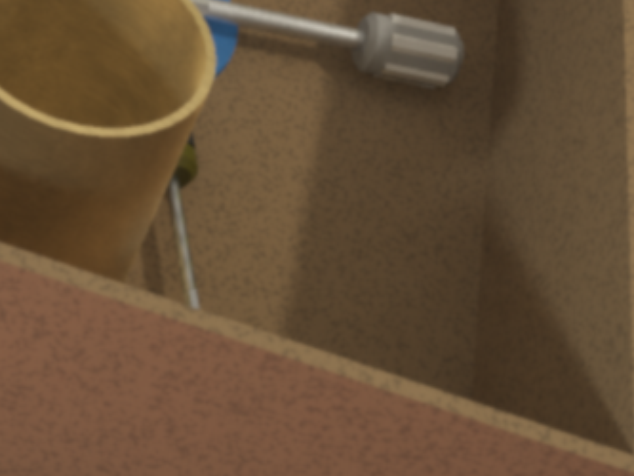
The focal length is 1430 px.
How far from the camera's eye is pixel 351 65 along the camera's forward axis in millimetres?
634

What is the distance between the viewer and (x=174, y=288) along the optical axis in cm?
52.4

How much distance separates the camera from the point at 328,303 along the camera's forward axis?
0.546 meters

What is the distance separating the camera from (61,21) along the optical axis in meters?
0.475

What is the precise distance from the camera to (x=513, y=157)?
23.38 inches

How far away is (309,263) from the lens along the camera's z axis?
0.555 metres

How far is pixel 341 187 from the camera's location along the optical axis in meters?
0.586

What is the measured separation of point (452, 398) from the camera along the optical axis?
386 mm

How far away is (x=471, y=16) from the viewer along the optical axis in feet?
2.251
